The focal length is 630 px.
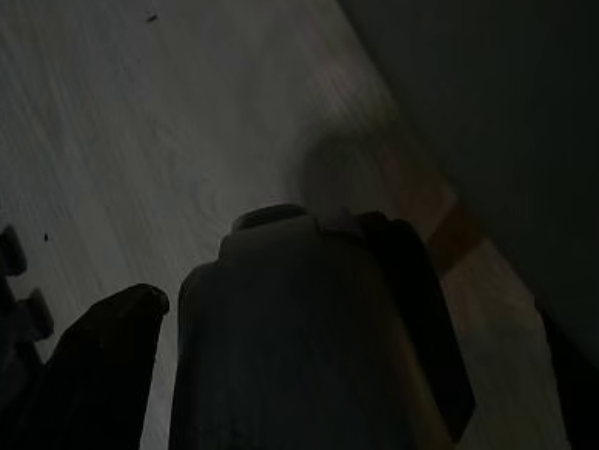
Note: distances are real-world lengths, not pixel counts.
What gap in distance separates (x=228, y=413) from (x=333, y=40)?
1.313ft

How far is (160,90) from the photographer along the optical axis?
45.3 cm

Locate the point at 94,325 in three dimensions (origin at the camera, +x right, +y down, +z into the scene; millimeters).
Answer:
(-32, 16, 98)

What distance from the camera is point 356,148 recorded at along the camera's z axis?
0.448 metres

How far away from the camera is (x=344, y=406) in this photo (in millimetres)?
93

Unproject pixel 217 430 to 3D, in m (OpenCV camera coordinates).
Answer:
(-0.012, 0.030, 0.090)

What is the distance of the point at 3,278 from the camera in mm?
436

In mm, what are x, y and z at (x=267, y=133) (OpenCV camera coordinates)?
(-23, -65, 449)

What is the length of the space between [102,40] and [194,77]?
7.3 cm

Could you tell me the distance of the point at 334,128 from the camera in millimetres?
449

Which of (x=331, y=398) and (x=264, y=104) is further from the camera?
(x=264, y=104)

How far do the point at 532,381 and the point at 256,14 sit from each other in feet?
1.055

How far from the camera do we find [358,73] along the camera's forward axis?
455 mm

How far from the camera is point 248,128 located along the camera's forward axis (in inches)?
17.68

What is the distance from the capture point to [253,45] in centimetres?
45.6

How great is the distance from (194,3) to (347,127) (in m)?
0.142

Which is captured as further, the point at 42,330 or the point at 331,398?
the point at 42,330

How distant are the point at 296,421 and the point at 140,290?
48 millimetres

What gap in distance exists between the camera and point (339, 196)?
0.444 metres

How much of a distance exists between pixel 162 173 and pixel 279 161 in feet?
0.271
